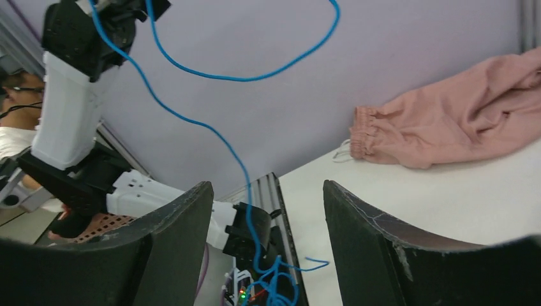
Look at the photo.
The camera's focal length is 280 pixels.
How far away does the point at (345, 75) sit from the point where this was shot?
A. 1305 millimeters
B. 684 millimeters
B.
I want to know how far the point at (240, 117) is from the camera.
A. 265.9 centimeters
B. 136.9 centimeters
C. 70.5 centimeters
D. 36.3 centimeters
C.
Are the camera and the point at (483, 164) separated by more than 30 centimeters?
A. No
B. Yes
B.
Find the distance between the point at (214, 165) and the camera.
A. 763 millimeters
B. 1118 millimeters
A.
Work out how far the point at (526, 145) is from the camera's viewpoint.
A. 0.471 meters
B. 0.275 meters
A.
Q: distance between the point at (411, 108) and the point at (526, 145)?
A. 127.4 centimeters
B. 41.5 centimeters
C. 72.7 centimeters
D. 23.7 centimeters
D.
